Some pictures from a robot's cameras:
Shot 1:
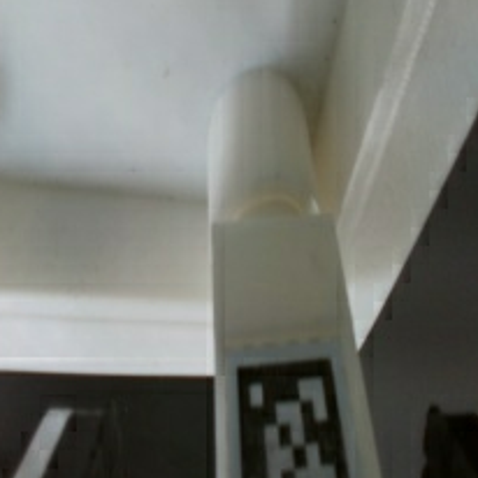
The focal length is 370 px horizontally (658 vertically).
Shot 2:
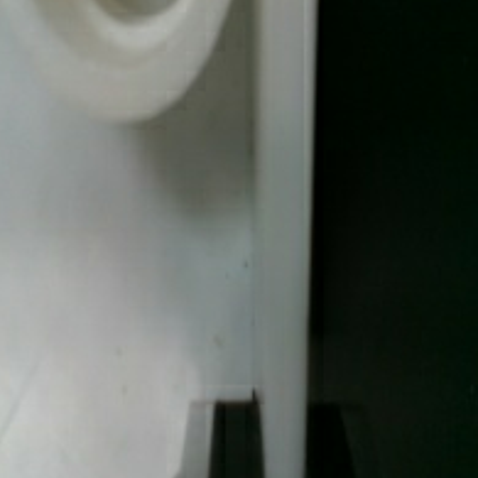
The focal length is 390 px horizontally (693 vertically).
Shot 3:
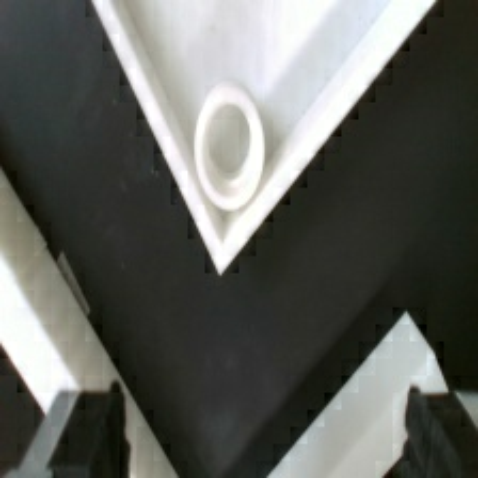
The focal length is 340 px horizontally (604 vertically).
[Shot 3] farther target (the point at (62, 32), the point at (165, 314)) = point at (165, 314)
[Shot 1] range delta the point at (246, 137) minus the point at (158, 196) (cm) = -2.9
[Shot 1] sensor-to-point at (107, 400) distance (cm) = 20.8
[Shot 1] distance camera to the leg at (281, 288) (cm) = 8.4
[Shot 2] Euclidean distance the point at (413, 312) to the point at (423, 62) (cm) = 4.5
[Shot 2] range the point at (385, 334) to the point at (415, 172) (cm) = 3.1
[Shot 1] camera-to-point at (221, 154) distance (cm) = 10.7
